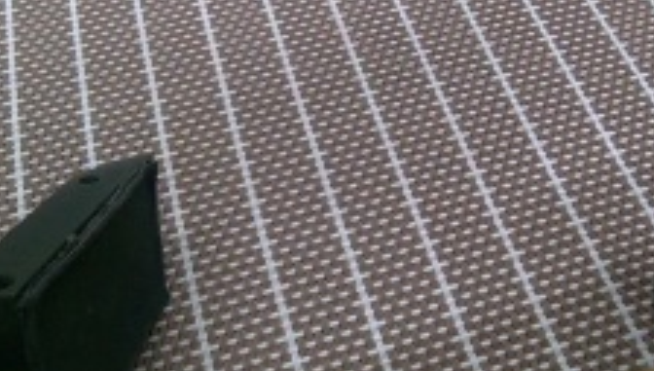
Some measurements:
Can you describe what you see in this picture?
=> A brown woven surface with pale stripes fills most of the view, and a black, blocky part that is probably my gripper sticks in at the lower left.
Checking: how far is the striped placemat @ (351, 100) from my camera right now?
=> The camera is 0.119 meters from the striped placemat @ (351, 100).
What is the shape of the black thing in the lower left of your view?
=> Blocky, with straight edges
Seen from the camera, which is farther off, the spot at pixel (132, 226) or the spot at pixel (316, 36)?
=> The spot at pixel (316, 36), I'd say.
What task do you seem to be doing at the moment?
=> No clear task is visible
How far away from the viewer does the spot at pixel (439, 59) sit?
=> 0.123 meters.
